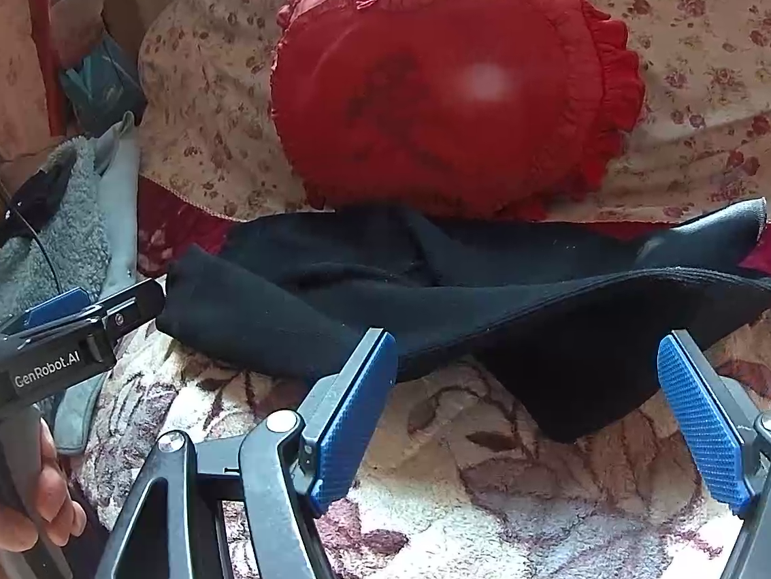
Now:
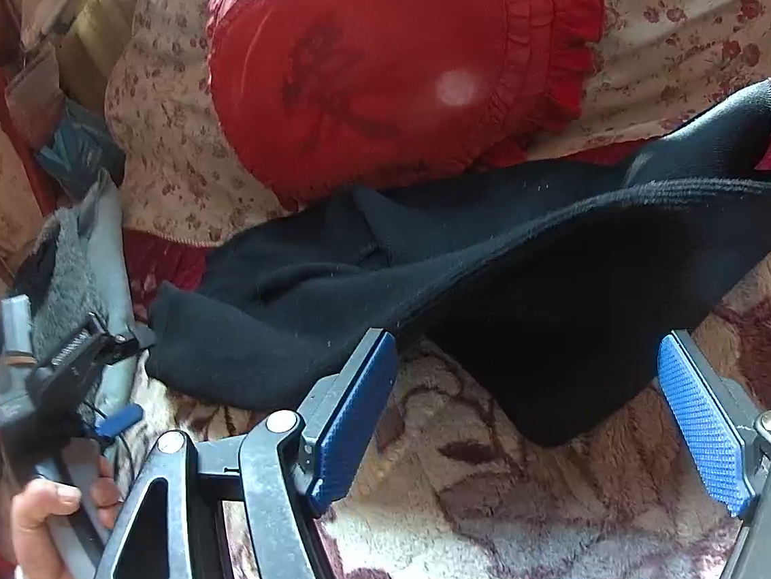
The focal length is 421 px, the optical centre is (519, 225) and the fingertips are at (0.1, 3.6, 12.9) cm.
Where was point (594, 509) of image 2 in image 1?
[591, 490]
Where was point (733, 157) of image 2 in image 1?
[724, 255]
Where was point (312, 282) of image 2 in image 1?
[362, 282]
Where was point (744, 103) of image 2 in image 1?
[740, 214]
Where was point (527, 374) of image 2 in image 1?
[550, 386]
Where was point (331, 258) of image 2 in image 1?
[378, 265]
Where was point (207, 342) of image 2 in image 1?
[251, 312]
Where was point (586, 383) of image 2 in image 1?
[595, 398]
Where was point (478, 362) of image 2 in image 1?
[510, 372]
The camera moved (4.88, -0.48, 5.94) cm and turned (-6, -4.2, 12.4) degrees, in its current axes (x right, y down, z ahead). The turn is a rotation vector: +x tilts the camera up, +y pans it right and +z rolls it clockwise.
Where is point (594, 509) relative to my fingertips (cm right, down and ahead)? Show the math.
Match in image 1: (591, 490)
Lens distortion: significant, but it mostly cancels in the depth
With the camera's turn undone = (591, 490) rotated by (6, 4.2, -12.4) degrees = (667, 413)
Disparity in y = 413 - 509 = -96 px
Pixels from centre = 413 - 225 = 188 px
Depth = (focal length * move down - pixels from centre * move ahead) / disparity = (421 * (-0.48) - 188 * 5.94) / (-96) = (-202.08 - 1116.72) / (-96) = -1318.8 / (-96) = 13.7 cm
Right of the camera: about 3.0 cm
Down from the camera: about 11.2 cm
From the fingertips = (right, down, depth) - fingertips = (3.0, 11.2, 13.7) - (0.1, 3.6, 12.9) = (2.9, 7.6, 0.8) cm
Is that point where the fingertips would close? no
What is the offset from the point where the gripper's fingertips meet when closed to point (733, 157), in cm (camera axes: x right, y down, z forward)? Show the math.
Match in image 1: (724, 255)
Lens distortion: too large to triangulate
Depth by eye: about 20.1 cm
Right of the camera: about 11.4 cm
Down from the camera: about -3.7 cm
From the fingertips = (right, down, depth) - fingertips = (11.4, -3.7, 20.1) - (0.1, 3.6, 12.9) = (11.3, -7.3, 7.2) cm
Is that point where the fingertips would close? no
